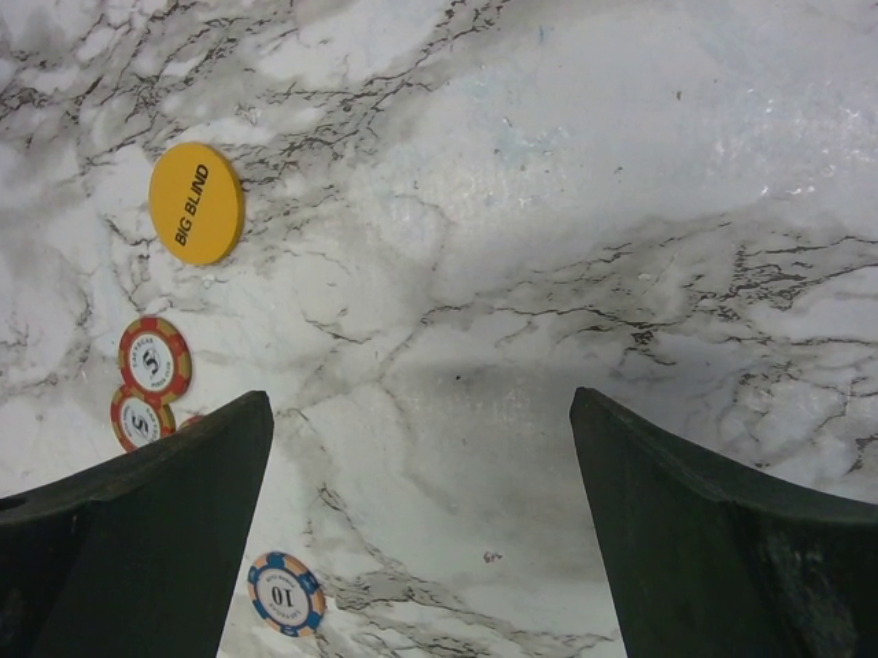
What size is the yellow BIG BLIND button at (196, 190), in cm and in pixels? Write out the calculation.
Actual span ≈ 4.8 cm
Opposite edges: (196, 143), (196, 265)
Span in pixels = 265 − 143 = 122 px
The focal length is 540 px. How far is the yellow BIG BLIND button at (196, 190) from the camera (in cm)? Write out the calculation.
Distance = focal length × actual span / span in pixels = 540 × 4.8 / 122 = 21.2 cm
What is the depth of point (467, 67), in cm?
16.5
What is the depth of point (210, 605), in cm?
10.8
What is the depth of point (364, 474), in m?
0.210
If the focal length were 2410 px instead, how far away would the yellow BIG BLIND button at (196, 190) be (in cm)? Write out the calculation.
Distance = focal length × actual span / span in pixels = 2410 × 4.8 / 122 = 94.8 cm
